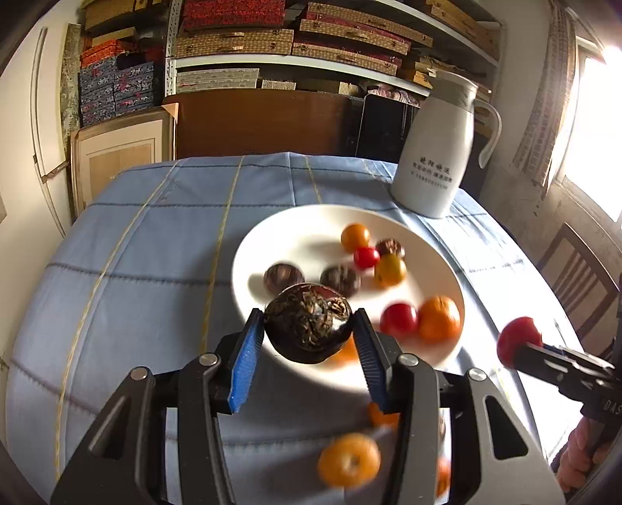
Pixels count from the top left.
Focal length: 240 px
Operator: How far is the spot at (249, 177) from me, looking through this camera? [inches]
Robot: 17.7 inches
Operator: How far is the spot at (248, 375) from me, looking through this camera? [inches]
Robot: 3.3 inches
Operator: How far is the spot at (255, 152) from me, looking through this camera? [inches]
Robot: 41.6 inches
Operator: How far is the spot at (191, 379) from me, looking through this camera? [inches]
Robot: 2.5 inches
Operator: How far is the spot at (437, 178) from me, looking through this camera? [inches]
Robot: 15.2 inches
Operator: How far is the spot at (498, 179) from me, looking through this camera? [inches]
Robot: 45.2 inches
